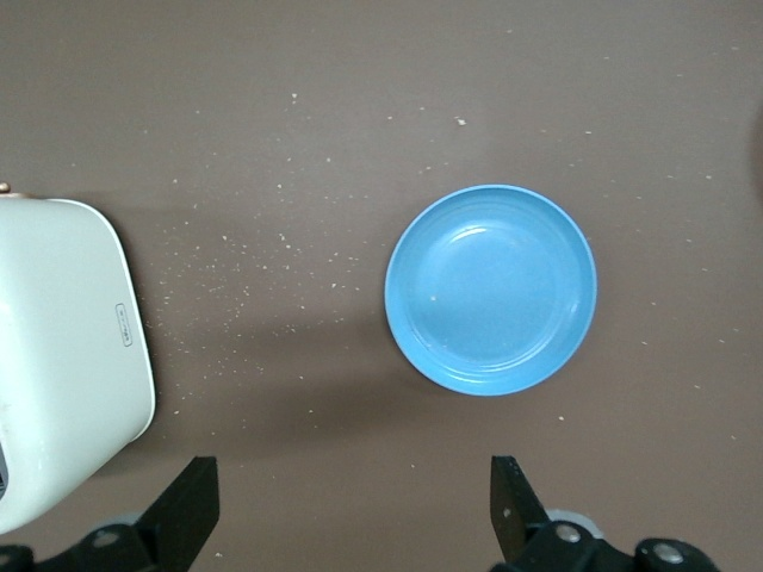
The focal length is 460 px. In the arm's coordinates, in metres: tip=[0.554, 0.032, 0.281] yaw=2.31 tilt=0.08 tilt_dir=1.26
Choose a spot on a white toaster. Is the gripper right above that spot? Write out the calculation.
White toaster: pixel (75, 368)
Spot straight below the gripper: (363, 309)
Gap right in the image ≈ -0.203 m
Gap up in the image ≈ -0.013 m
Image right, in the arm's axes = (cos(yaw), sin(yaw)) = (cos(2.31), sin(2.31)) = (-0.674, 0.739)
Image up, in the arm's axes = (-sin(yaw), cos(yaw)) = (-0.739, -0.674)
Move = gap right * image right + gap up * image up = -0.203 * (-0.674, 0.739) + (-0.013) * (-0.739, -0.674) = (0.146, -0.141) m
New position = tip + move = (0.554, 0.032) + (0.146, -0.141) = (0.700, -0.109) m
Distance to move = sqrt(0.146^2 + (-0.141)^2) = 0.203 m
Lined up (within 0.02 m)? 0.203 >= 0.02, so no
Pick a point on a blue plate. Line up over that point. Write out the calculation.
Blue plate: pixel (491, 285)
Spot straight below the gripper: (363, 309)
Gap right in the image ≈ 0.124 m
Gap up in the image ≈ 0.021 m
Image right, in the arm's axes = (cos(yaw), sin(yaw)) = (cos(2.31), sin(2.31)) = (-0.674, 0.739)
Image up, in the arm's axes = (-sin(yaw), cos(yaw)) = (-0.739, -0.674)
Move = gap right * image right + gap up * image up = 0.124 * (-0.674, 0.739) + 0.021 * (-0.739, -0.674) = (-0.099, 0.077) m
New position = tip + move = (0.554, 0.032) + (-0.099, 0.077) = (0.455, 0.109) m
Distance to move = sqrt((-0.099)^2 + 0.077^2) = 0.125 m
Lined up before moving (within 0.02 m)? 0.125 >= 0.02, so no
